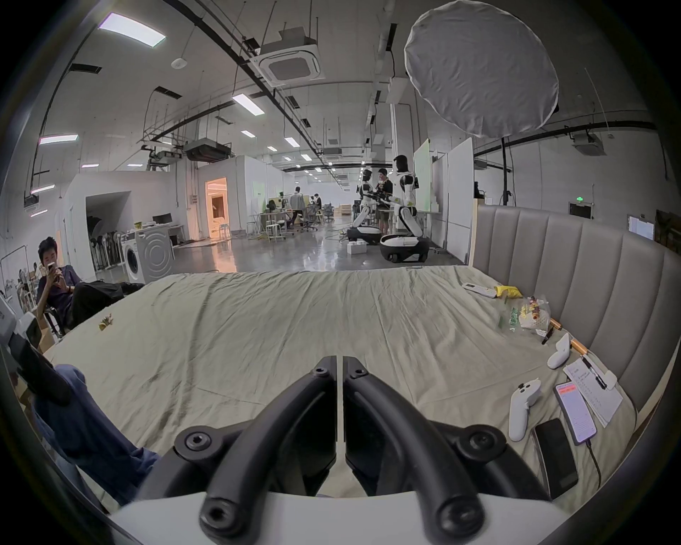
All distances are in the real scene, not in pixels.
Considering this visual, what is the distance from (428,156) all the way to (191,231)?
7546 mm

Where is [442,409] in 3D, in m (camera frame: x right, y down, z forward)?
(0.179, 0.240, 0.272)

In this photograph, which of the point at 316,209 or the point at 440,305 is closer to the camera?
the point at 440,305

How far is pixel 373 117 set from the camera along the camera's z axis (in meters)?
5.541

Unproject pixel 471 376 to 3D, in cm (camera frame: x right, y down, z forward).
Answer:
(27.2, 21.6, 32.5)

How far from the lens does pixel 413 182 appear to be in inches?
97.52

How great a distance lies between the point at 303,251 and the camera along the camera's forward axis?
13.189 ft

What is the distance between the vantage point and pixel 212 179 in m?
5.842

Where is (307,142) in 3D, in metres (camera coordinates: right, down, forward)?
(-1.228, -4.835, 6.411)

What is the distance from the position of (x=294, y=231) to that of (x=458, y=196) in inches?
194.56

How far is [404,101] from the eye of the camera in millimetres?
4486

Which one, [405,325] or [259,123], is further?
[259,123]

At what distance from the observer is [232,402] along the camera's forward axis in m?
0.291

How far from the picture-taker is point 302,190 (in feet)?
21.757

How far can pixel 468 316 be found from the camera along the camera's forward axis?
53.9 cm

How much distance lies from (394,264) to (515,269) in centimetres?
211.0

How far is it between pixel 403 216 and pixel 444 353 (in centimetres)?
265.0

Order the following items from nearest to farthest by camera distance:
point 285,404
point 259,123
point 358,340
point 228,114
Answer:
point 285,404, point 358,340, point 228,114, point 259,123

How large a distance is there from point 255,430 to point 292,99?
296.71 inches

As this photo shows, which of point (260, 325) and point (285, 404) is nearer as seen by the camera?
point (285, 404)

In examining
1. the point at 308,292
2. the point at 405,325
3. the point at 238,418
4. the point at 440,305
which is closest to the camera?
the point at 238,418

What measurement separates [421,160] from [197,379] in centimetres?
459.2

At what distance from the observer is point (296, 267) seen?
3.062m
